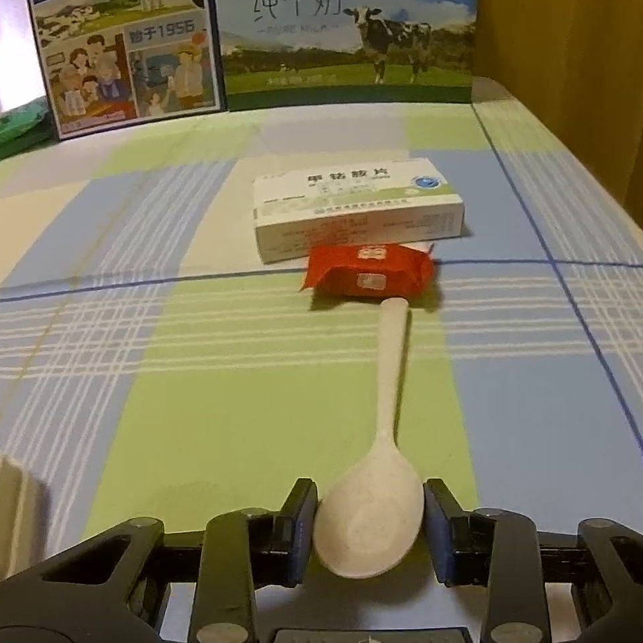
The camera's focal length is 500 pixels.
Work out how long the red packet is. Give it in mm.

65 mm

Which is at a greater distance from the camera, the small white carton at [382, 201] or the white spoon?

the small white carton

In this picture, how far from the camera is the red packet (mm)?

248 mm

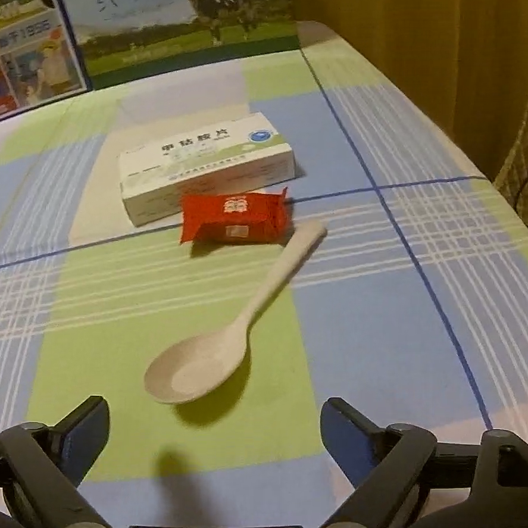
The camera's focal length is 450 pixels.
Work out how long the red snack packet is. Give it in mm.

66 mm

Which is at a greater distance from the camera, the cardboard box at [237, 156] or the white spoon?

the cardboard box

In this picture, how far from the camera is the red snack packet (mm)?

269 mm

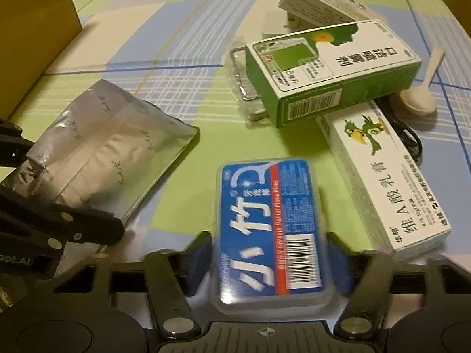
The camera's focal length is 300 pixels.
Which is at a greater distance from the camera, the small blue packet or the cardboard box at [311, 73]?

the cardboard box

